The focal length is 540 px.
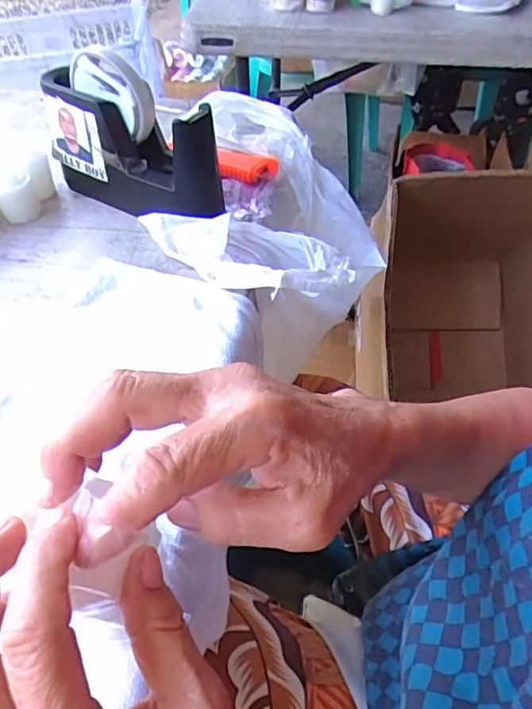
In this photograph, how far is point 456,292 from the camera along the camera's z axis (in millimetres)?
944

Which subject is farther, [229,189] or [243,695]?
[229,189]

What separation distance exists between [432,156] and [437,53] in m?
0.504

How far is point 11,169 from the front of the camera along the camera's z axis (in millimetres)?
527

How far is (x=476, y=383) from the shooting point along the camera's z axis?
3.075 ft

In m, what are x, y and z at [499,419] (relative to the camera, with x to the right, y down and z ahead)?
(0.135, 0.037, 0.310)

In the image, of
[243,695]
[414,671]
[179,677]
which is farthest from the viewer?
[243,695]

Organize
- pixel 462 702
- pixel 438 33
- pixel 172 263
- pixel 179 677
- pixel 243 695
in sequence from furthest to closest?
1. pixel 438 33
2. pixel 172 263
3. pixel 243 695
4. pixel 462 702
5. pixel 179 677

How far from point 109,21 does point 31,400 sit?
1.119 metres

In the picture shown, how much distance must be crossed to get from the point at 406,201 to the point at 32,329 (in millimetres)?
496

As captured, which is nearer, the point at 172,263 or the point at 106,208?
the point at 172,263

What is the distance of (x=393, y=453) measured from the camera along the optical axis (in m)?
0.233

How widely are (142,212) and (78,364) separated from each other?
0.629 ft

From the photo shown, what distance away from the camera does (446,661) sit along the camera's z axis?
26.7 cm

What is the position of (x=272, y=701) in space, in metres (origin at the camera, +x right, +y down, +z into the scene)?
(0.005, 0.236, 0.364)

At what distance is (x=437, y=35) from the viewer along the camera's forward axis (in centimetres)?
84.5

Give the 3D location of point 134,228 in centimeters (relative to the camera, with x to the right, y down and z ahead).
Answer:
(-12.6, -12.0, 51.3)

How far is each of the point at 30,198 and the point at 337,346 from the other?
2.152 feet

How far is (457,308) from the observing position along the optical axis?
0.943m

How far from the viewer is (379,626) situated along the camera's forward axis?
0.397 metres

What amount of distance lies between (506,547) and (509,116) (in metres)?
1.519

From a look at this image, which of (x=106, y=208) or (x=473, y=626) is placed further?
(x=106, y=208)

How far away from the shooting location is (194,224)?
47.2 centimetres
